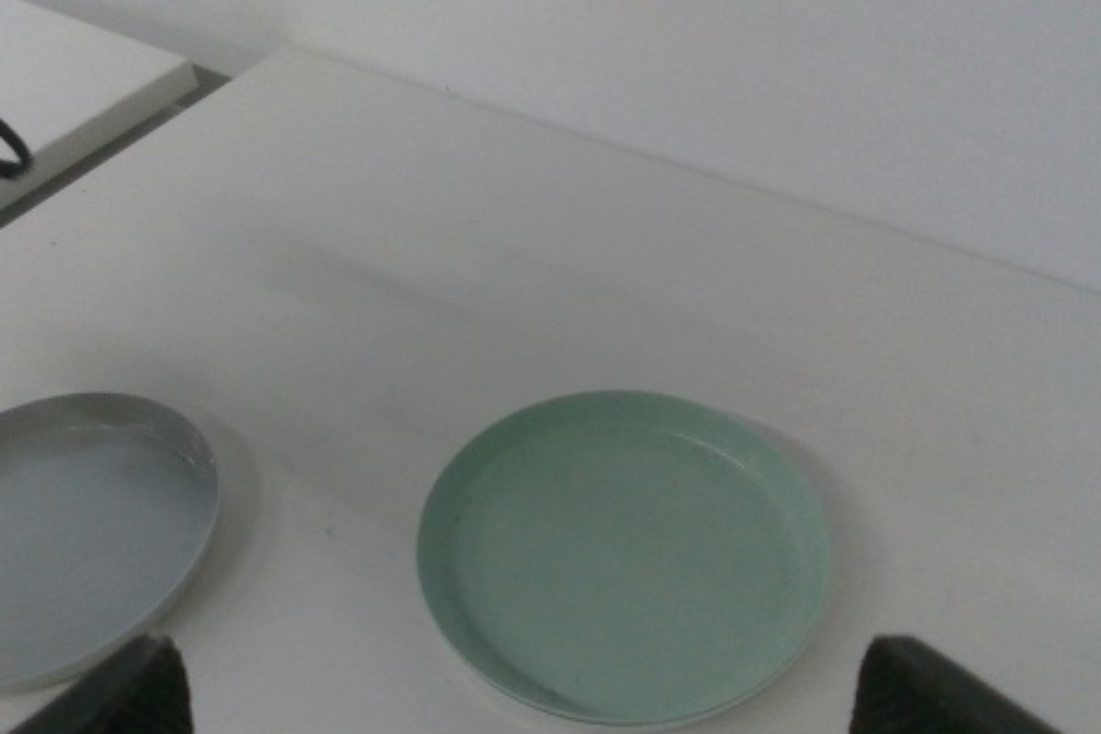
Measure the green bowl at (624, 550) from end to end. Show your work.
True size ≈ 18.4 cm
Endpoints: (418, 558), (828, 558)
Size in pixels = 828 - 418 = 410 px
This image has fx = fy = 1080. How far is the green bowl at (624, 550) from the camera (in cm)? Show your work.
Depth = focal length * true size / size in pixels = 1080 * 18.4 / 410 = 48.5 cm
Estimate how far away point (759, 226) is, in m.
0.67
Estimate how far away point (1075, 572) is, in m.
0.48
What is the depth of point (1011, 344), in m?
0.58
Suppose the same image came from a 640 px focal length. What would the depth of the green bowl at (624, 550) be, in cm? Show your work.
Depth = focal length * true size / size in pixels = 640 * 18.4 / 410 = 28.7 cm
